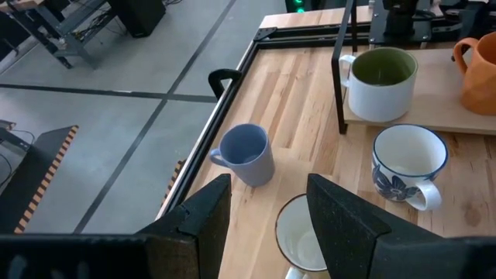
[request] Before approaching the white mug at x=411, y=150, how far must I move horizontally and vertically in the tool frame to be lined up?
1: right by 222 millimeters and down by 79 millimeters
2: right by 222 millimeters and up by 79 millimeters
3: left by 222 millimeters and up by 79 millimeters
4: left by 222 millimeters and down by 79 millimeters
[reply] 1
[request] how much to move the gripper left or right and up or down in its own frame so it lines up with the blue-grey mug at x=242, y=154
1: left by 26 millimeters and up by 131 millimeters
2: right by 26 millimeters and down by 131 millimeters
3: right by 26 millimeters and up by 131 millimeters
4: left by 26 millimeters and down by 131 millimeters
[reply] 4
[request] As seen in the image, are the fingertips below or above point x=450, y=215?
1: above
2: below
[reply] 1
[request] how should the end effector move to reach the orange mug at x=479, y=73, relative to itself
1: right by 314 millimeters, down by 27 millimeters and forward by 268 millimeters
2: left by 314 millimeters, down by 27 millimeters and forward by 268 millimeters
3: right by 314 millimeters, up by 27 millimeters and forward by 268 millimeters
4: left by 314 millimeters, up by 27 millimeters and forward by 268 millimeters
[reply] 3
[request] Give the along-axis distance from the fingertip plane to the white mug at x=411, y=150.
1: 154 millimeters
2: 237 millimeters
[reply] 2
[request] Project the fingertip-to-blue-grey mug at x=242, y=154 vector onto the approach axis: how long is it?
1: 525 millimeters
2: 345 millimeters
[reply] 2
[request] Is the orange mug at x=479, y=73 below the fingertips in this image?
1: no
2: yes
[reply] 1
